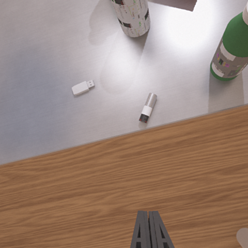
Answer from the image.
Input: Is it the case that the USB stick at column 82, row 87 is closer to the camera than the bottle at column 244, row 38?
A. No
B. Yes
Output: A.
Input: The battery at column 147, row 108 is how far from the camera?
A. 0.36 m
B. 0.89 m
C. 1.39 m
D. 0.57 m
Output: A.
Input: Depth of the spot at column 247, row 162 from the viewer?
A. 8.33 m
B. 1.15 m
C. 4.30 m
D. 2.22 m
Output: B.
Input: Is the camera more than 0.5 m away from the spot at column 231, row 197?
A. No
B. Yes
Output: B.
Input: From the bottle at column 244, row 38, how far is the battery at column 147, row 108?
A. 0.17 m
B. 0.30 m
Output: A.
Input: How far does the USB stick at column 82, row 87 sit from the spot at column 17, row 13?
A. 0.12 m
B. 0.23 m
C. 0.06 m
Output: B.
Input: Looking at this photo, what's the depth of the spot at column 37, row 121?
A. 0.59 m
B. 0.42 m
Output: B.
